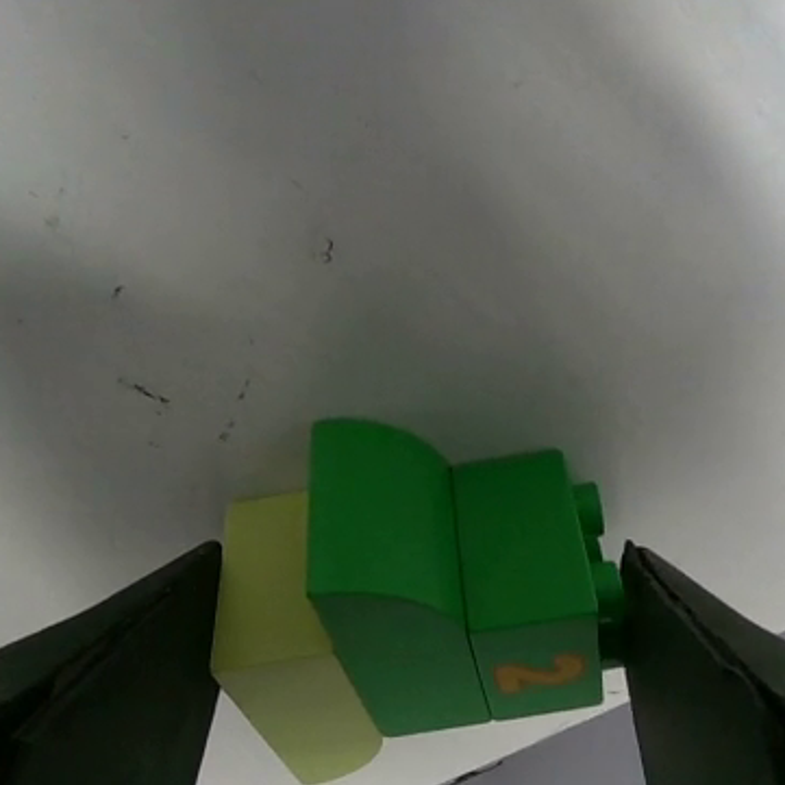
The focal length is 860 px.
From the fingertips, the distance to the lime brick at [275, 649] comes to 3.3 cm.
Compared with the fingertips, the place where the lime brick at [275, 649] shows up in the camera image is lower.
